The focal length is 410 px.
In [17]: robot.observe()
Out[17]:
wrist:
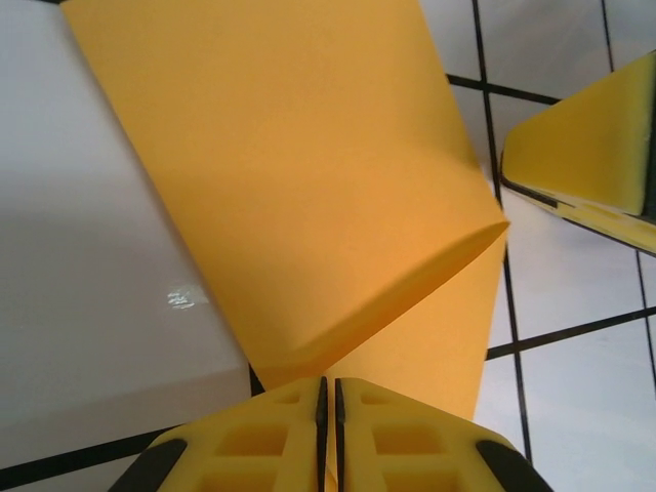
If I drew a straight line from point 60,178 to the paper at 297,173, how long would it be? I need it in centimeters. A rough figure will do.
6 cm
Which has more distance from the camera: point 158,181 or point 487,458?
point 158,181
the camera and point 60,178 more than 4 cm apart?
yes
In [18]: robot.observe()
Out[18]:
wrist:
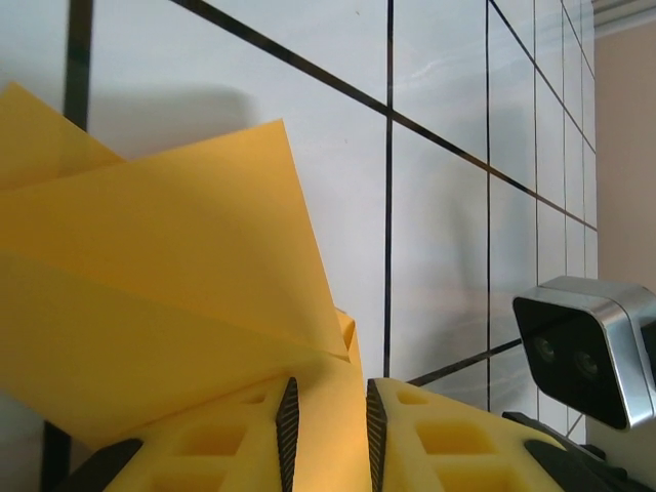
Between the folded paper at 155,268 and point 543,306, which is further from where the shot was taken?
point 543,306
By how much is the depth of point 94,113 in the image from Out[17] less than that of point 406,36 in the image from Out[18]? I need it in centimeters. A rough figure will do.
7 cm
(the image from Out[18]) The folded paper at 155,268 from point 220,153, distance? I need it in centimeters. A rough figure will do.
3 cm
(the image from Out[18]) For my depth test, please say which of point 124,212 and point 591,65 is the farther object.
point 591,65
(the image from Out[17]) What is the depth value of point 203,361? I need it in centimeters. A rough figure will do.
10 cm
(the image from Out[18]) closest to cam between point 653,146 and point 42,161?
point 42,161
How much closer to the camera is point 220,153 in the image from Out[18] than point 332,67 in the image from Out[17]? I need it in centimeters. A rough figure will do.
4 cm
